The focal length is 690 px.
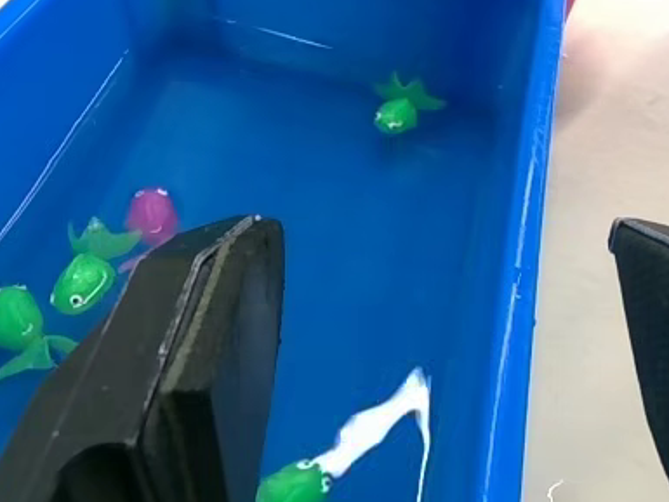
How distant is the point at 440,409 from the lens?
7.86 inches

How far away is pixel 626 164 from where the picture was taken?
31.5cm

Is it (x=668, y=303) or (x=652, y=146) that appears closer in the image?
(x=668, y=303)

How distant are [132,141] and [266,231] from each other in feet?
0.680

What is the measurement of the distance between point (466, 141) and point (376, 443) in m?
0.143

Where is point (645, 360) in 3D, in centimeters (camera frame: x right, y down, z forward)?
(3.9, 1.4, 8.2)

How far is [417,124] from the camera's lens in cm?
29.1

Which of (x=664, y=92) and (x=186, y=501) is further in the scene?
(x=664, y=92)

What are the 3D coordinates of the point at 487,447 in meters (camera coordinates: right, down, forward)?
(0.032, 0.041, 0.138)

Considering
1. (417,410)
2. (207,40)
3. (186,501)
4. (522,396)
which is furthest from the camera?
(207,40)

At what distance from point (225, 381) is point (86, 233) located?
188 millimetres

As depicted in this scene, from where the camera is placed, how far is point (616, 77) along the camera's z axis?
0.366 meters

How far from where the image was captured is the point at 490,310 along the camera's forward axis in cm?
16.9

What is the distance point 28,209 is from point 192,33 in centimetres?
11.4

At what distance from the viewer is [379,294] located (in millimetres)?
235

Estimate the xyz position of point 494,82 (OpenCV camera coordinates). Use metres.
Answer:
(0.067, -0.071, 0.285)

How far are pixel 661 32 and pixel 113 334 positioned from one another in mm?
426

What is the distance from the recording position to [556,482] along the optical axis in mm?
196

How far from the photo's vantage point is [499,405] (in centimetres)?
14.6

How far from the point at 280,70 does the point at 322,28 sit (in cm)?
3.0

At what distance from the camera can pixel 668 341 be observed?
74 millimetres

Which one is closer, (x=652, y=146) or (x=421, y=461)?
(x=421, y=461)

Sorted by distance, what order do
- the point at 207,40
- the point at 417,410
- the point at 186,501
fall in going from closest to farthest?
the point at 186,501, the point at 417,410, the point at 207,40
